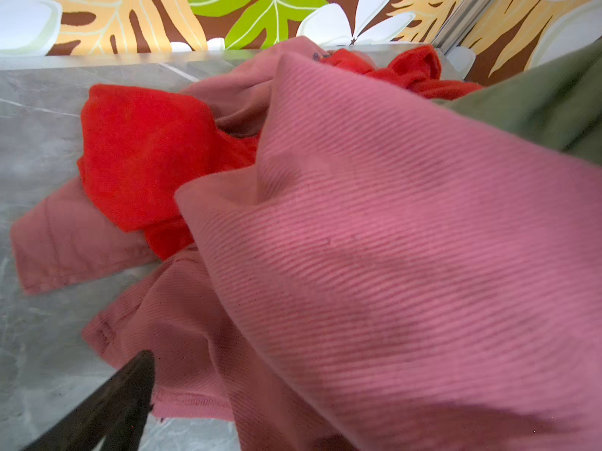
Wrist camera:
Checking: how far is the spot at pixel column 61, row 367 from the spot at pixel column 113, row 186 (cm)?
11.6
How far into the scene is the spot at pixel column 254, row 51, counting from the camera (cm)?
34.8
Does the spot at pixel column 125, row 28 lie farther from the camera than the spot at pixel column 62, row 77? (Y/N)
Y
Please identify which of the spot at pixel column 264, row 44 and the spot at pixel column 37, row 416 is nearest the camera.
spot at pixel column 37, row 416
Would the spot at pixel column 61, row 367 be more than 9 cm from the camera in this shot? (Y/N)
Y
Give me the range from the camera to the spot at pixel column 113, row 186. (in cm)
16.3
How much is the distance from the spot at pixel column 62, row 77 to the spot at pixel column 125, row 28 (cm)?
8.8
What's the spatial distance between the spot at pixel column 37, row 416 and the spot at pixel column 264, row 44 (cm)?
42.8
